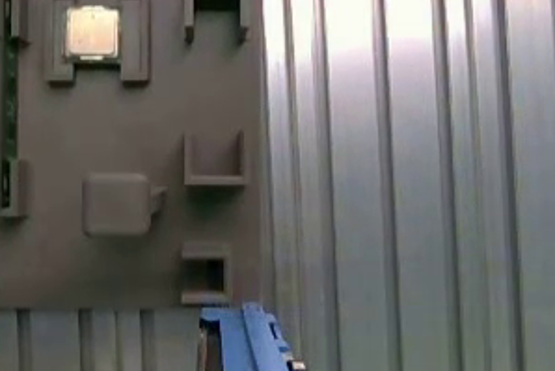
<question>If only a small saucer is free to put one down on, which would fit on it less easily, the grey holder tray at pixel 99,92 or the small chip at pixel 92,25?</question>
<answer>the grey holder tray</answer>
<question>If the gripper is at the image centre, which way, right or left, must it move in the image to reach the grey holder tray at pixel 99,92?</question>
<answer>left</answer>
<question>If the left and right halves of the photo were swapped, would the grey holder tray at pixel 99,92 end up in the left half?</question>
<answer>no</answer>
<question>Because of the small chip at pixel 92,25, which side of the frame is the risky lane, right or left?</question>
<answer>left</answer>
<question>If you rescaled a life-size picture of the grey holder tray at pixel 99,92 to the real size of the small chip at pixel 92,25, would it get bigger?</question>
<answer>no</answer>
